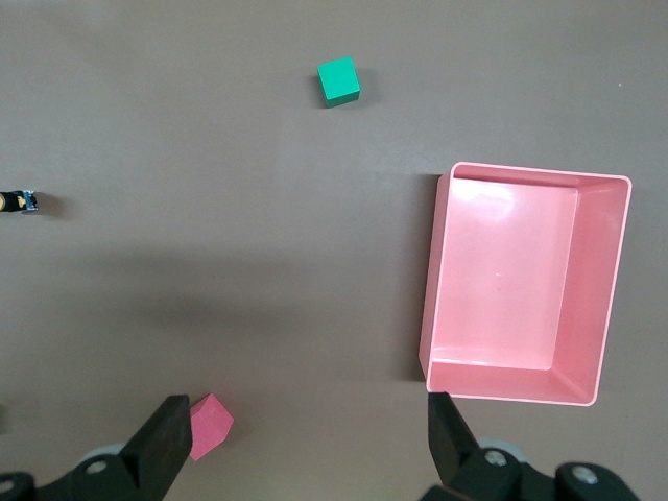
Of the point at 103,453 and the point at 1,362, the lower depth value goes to the point at 103,453.
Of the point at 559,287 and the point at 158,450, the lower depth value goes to the point at 158,450.
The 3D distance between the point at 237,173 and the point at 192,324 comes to 25.1 centimeters.
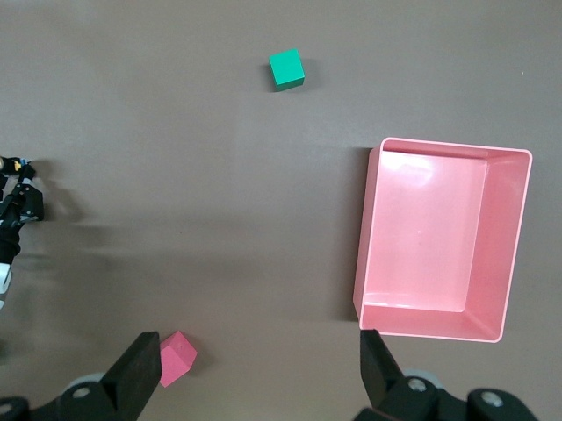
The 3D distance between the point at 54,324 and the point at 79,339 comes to 5.7 centimeters.
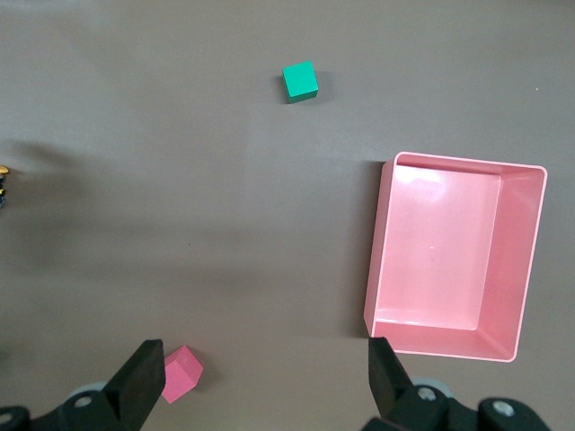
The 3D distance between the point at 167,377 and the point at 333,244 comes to 37.3 centimeters.
